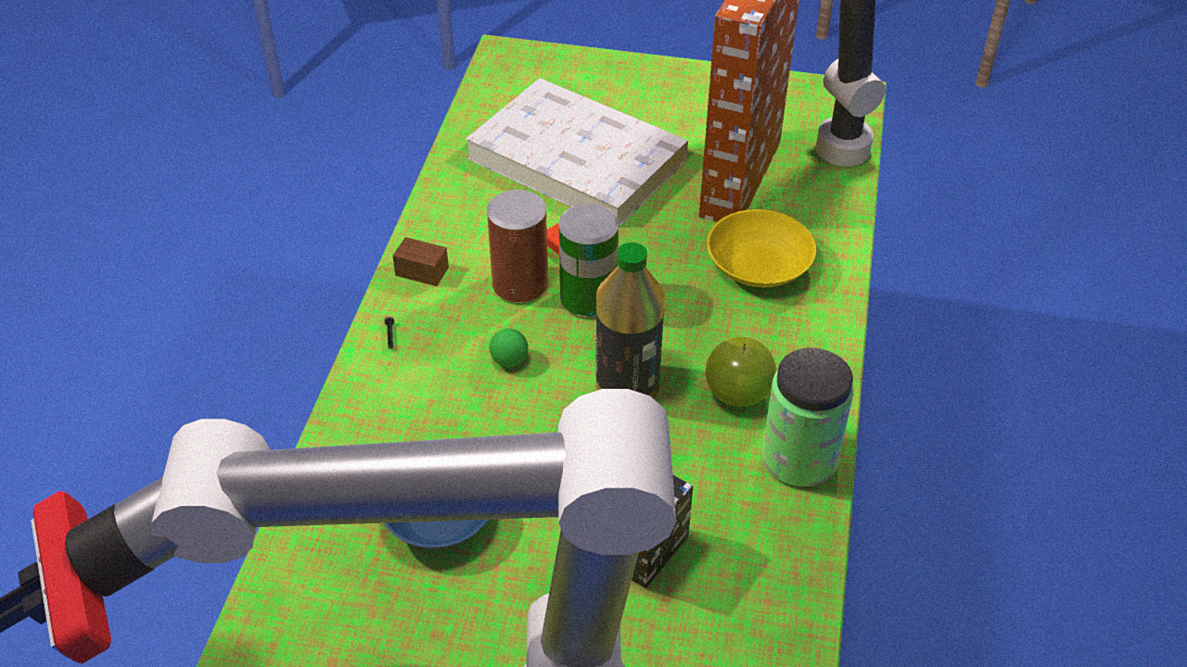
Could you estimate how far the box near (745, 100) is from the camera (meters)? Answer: 1.49
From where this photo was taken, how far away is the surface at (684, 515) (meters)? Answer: 1.27
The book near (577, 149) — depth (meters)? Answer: 1.68
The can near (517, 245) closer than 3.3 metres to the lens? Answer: yes
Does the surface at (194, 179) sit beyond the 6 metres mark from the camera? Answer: no
